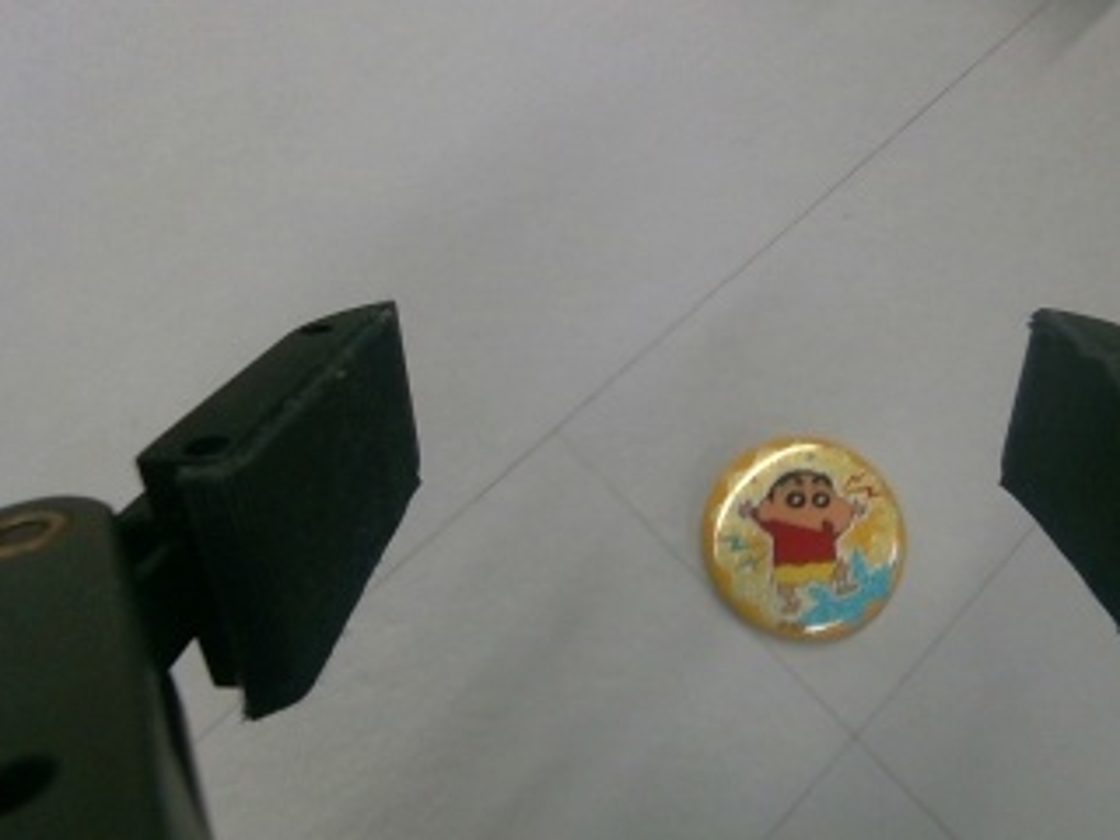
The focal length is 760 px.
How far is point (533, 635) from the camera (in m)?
0.161
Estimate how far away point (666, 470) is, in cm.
17.4
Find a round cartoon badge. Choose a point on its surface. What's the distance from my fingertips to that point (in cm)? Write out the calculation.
Where the fingertips would meet: pixel (695, 387), depth ≈ 10.8 cm
Round cartoon badge: pixel (803, 523), depth ≈ 16.4 cm
Ahead = object depth − fingertip depth = 16.4 − 10.8 = 5.6 cm
Right of the fingertips ≈ 2.6 cm
Down from the fingertips ≈ 2.7 cm
Distance = √(ahead² + right² + down²) = √(5.6² + 2.6² + 2.7²) = 6.7 cm
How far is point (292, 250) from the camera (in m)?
0.193
